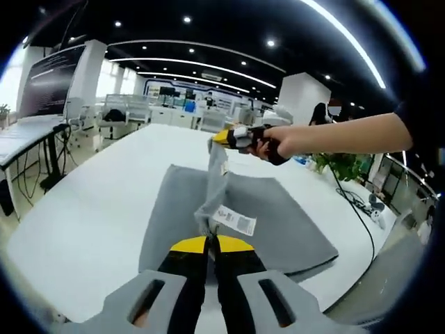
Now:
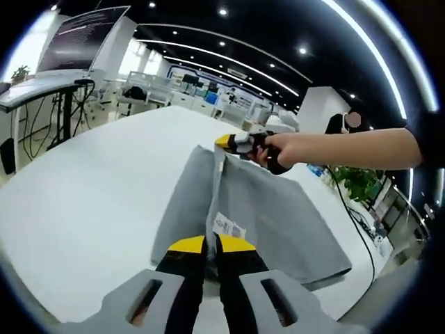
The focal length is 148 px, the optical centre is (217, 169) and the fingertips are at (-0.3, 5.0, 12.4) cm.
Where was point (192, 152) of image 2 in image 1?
[168, 171]
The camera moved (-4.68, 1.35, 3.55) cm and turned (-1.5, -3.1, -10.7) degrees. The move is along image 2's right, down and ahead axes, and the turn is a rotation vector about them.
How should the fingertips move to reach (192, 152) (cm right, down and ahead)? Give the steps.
Match in image 1: (168, 171)
Lens distortion: too large to triangulate
Estimated depth ≈ 36.8 cm
Right of the camera = (x - centre x) · depth / focal length = (192 - 217) · 36.8 / 148 = -6.2 cm
Down from the camera = (y - centre y) · depth / focal length = (152 - 169) · 36.8 / 148 = -4.2 cm
From the fingertips = (right, down, depth) - fingertips = (-6.2, -4.2, 36.8) - (-0.3, 5.0, 12.4) = (-5.9, -9.2, 24.4) cm
Would closing now pinch that exact spot? no
